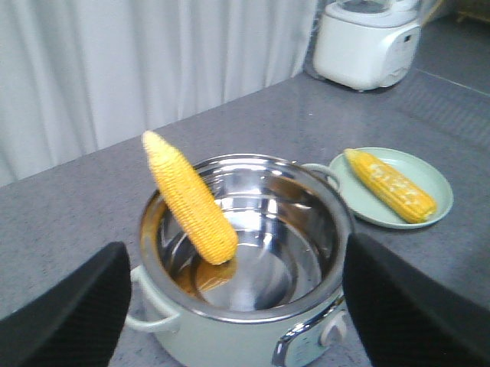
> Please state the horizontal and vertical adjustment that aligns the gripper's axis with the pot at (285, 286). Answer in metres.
right by 0.06 metres, then down by 0.24 metres
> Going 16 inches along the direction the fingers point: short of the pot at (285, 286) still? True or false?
false
